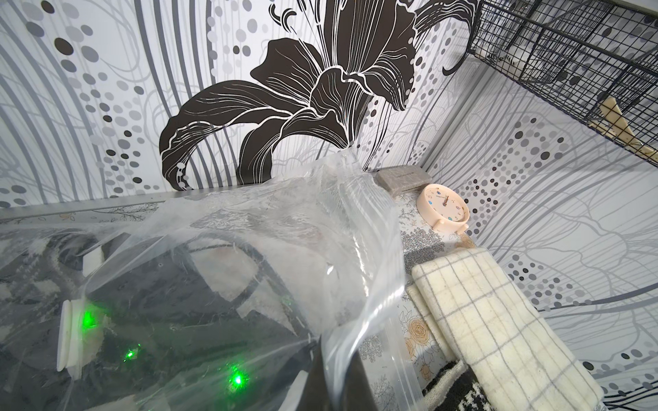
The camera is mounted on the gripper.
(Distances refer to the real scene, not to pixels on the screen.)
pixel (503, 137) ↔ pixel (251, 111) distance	22.2 inches.
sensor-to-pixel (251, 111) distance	16.0 inches.
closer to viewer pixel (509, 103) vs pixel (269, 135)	Pixel (269, 135).
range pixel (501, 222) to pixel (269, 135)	22.9 inches.
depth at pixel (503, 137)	21.6 inches.
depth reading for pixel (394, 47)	17.0 inches.
